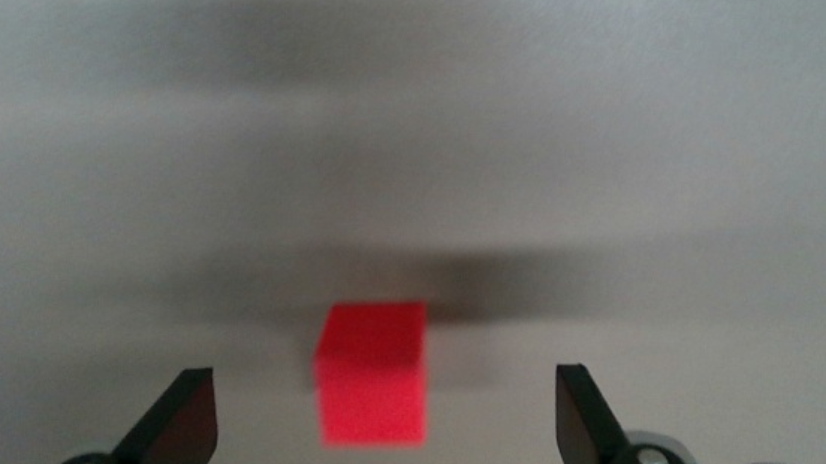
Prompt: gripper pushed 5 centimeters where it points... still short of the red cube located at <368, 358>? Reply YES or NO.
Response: NO

